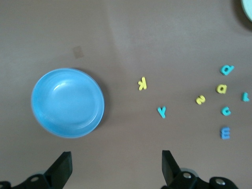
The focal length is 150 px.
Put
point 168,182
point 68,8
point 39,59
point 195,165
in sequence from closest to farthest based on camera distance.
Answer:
1. point 168,182
2. point 68,8
3. point 39,59
4. point 195,165

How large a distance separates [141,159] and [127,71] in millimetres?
284

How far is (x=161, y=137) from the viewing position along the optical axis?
47.4 centimetres

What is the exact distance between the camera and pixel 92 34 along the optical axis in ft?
1.31

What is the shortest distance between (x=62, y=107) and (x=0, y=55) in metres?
0.21

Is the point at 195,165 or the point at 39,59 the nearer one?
the point at 39,59

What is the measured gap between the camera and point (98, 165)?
0.49 m

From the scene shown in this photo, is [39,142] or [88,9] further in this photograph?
[39,142]

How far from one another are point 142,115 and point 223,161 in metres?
0.32

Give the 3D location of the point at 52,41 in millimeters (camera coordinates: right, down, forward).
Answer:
(-197, -146, 402)

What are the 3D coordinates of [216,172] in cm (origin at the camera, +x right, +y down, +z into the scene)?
(30.0, 25.8, 51.0)

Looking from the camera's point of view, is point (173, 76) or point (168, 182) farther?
point (173, 76)

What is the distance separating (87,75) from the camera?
1.316ft

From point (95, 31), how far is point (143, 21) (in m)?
0.13

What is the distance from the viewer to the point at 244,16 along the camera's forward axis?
1.310ft

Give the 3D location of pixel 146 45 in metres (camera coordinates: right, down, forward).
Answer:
(0.051, -0.135, 0.410)

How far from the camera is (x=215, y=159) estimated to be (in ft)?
1.63

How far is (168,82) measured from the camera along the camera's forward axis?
43.4 centimetres

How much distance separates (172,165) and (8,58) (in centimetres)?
48.7

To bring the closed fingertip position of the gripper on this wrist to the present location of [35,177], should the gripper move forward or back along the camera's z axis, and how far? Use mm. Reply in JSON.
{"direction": "back", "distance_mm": 61}

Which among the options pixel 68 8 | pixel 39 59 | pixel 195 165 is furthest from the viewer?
pixel 195 165

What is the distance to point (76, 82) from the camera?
0.42 metres

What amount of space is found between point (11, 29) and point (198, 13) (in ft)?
1.60

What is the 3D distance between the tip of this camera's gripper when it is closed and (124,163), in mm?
363

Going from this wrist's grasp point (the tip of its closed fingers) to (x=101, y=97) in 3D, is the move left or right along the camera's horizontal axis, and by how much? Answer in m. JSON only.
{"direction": "left", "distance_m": 0.059}

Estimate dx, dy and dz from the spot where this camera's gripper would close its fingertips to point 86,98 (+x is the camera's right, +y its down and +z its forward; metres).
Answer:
(-0.106, -0.055, 0.270)

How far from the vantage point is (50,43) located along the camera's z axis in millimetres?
403
